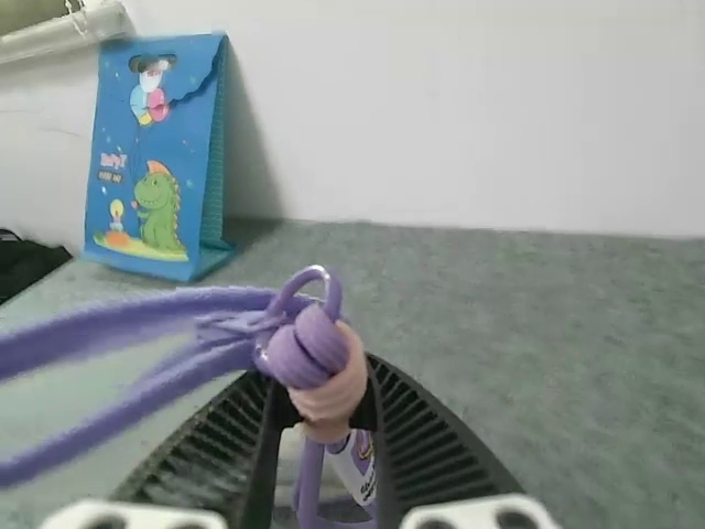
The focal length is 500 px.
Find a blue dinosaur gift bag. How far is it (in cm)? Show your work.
Location: (155, 181)
Endpoints: (153, 39), (158, 276)
Apparent span = √((158 - 153)² + (276 - 39)²) = 237 px
True span ≈ 26.4 cm
Depth = focal length · true span / apparent span = 500 · 26.4 / 237 = 55.7 cm
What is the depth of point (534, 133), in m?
0.430
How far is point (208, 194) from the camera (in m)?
0.527
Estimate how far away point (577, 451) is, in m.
0.280
